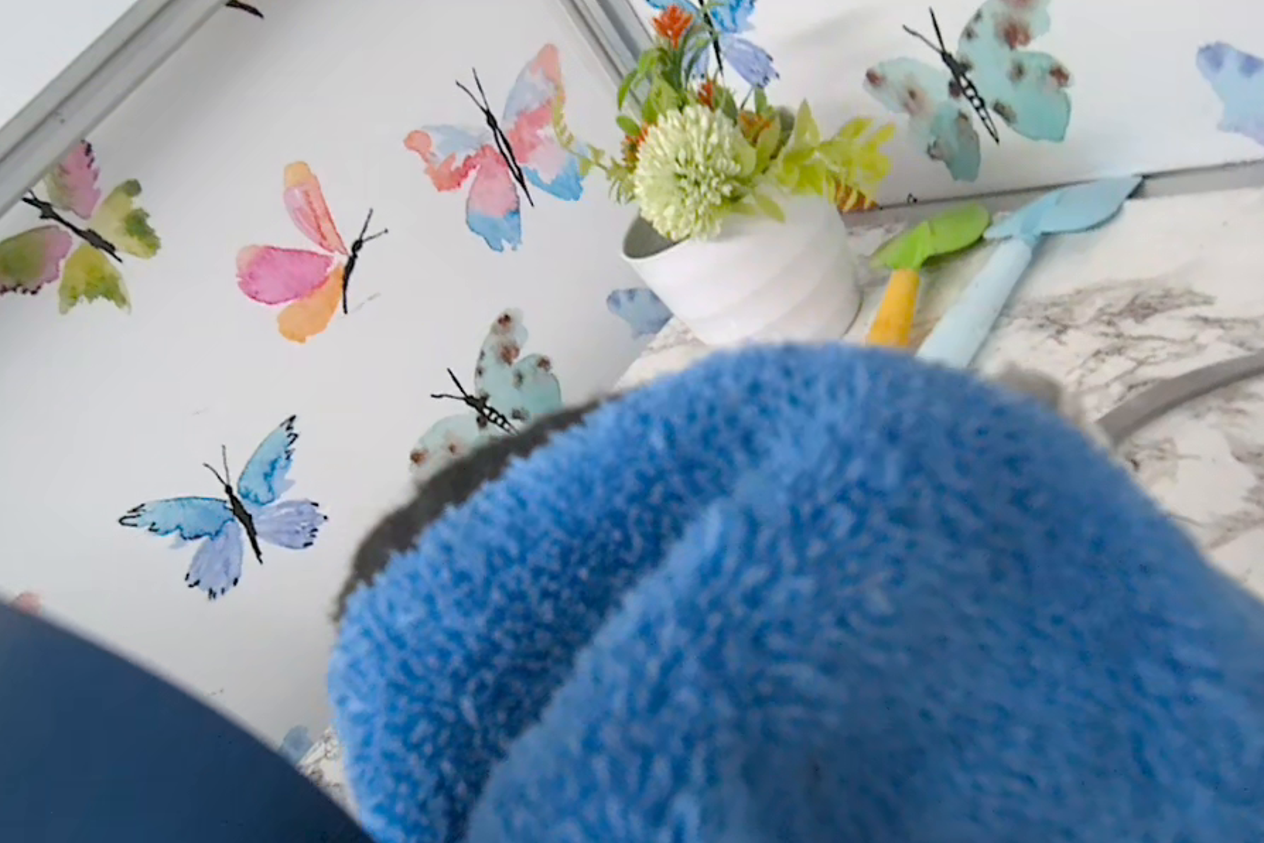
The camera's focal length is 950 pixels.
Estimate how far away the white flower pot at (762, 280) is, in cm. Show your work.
True size ≈ 12.0 cm
Opposite edges: (655, 291), (851, 261)
Size in pixels = √((851 − 655)² + (291 − 261)²) = 198 px
Depth = focal length × true size ÷ size in pixels = 950 × 12.0 ÷ 198 = 57.6 cm
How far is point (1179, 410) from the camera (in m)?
0.390
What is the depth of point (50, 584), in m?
0.681
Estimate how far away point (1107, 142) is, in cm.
54.3
